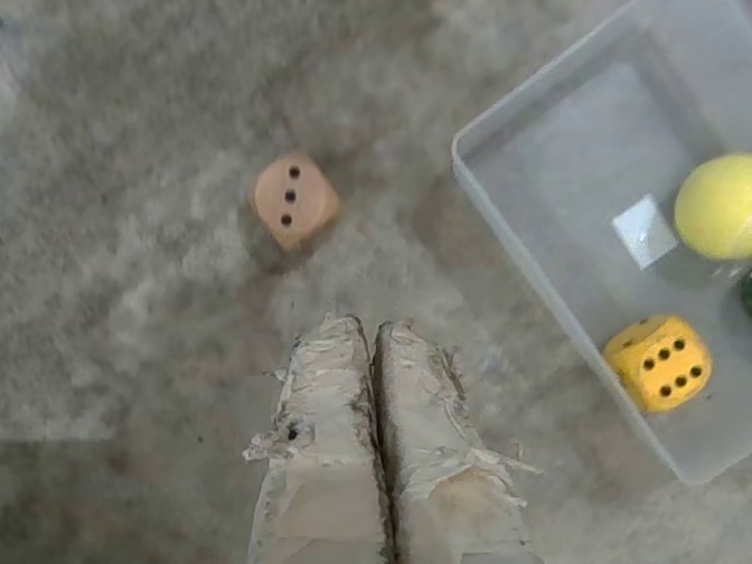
Operator: If the robot finishes with the tennis ball and moves on to the beige die at (293,199), is its sideways motion in the image to the right or left?
Robot: Left
Operator: If a finger tracing straight across the picture must touch the beige die at (293,199) before the yellow die at (658,362), does it start from the right or left?
Robot: Left
Operator: If objects in the photo were listed from top to bottom, which of the yellow die at (658,362) or the tennis ball would come later?
Robot: The yellow die
